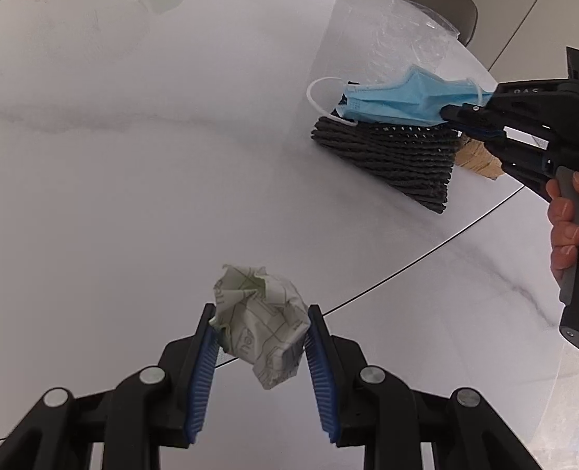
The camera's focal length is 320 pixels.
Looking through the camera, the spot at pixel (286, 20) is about 38.8 cm away.
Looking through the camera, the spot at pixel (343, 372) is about 8.1 cm away.
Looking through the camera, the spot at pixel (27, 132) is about 21.7 cm away.
